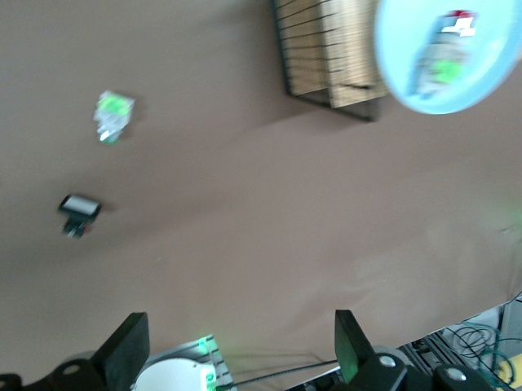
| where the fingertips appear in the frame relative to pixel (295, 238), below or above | below |
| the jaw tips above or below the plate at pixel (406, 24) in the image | below |
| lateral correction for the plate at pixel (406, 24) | 16.1 cm to the right |
